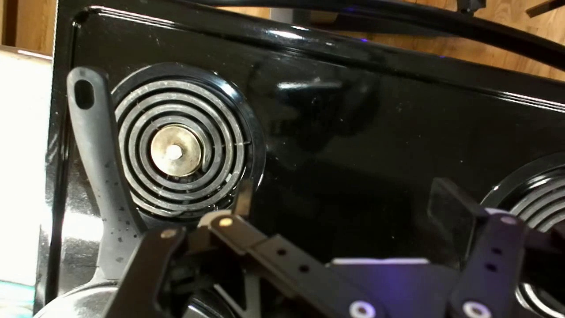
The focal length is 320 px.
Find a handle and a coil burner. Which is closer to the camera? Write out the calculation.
Handle: at (91, 109), depth ≈ 24.6 cm
Coil burner: at (185, 138), depth ≈ 34.1 cm
Depths: 24.6 < 34.1
Closer to the camera: handle
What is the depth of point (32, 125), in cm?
40.7
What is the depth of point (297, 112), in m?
0.342
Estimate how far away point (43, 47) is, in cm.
125.6
